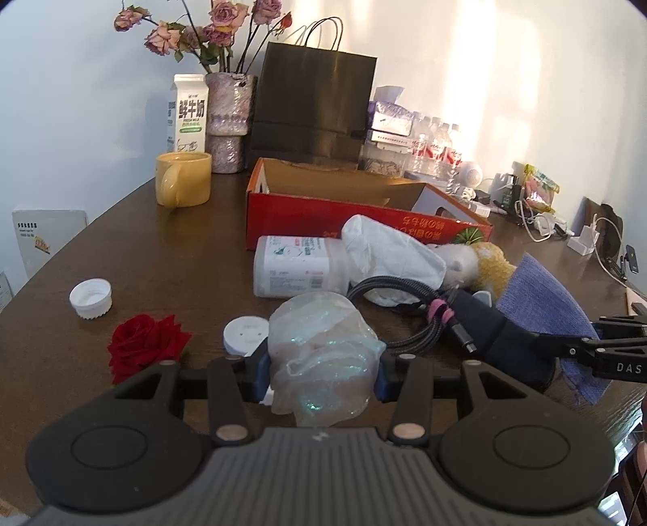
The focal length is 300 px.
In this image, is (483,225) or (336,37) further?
(336,37)

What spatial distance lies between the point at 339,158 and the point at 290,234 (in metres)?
0.406

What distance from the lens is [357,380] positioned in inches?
4.34

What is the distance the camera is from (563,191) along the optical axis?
2.896 feet

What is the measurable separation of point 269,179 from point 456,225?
1.085 feet

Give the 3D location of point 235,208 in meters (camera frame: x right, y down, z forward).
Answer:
(-0.139, -0.100, 0.467)

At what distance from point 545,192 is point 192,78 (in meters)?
1.153

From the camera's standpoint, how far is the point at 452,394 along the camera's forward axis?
91 millimetres

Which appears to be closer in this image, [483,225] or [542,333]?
[542,333]

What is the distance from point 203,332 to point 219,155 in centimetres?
54.3

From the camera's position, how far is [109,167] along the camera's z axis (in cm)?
69.5

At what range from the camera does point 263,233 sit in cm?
33.3

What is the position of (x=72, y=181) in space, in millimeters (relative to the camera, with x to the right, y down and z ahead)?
(-796, -284, 685)

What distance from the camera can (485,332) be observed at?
0.229 meters

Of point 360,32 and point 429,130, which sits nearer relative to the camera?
point 360,32

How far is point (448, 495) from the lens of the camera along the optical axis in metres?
0.038

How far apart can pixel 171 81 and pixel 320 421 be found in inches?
33.43

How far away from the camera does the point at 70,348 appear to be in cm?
16.8

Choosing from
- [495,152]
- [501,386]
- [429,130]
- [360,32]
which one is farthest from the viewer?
[495,152]

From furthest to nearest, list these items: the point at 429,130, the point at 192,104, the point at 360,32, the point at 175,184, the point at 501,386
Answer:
the point at 429,130 > the point at 360,32 > the point at 192,104 > the point at 175,184 > the point at 501,386

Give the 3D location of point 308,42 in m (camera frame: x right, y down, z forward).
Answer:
(-0.033, -0.580, 0.610)

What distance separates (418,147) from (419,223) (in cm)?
49.3

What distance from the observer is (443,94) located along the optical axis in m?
0.704
